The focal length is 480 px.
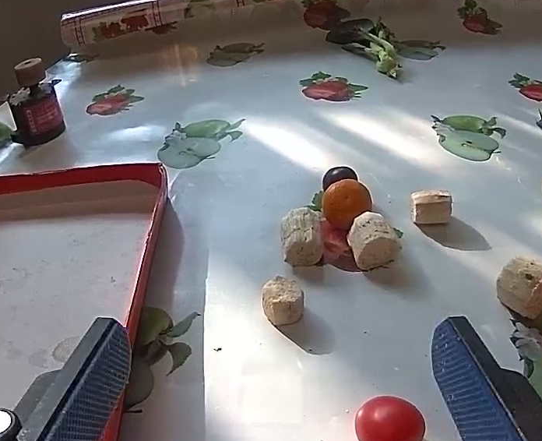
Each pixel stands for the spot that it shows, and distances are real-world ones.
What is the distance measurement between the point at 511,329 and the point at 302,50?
51.5 centimetres

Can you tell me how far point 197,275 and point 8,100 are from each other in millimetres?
350

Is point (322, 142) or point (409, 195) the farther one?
point (322, 142)

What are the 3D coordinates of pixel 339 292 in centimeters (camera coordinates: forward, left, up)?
(29.9, -4.3, -4.6)

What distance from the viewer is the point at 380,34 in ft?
2.016

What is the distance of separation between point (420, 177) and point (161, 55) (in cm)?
47.3

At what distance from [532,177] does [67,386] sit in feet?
1.330

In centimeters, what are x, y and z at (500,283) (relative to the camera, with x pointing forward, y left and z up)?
(26.6, -13.9, -3.9)

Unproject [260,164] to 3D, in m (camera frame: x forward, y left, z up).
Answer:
(0.424, 0.009, 0.049)

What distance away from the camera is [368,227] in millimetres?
309

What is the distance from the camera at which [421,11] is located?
0.711m

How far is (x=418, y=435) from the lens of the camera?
0.646 ft

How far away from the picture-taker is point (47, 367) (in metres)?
0.255

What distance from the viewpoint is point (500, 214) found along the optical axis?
0.344 meters

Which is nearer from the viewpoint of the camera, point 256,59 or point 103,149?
point 103,149

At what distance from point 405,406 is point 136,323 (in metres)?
0.159

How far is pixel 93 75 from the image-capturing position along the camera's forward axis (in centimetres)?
65.6

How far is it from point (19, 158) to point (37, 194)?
0.120 meters

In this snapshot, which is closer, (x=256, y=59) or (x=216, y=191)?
(x=216, y=191)

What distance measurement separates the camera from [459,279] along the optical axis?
0.975ft

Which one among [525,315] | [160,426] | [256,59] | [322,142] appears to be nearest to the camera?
[160,426]

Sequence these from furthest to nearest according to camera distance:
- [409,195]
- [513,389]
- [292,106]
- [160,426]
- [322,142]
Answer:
[292,106]
[322,142]
[409,195]
[160,426]
[513,389]

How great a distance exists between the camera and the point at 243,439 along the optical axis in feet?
0.738
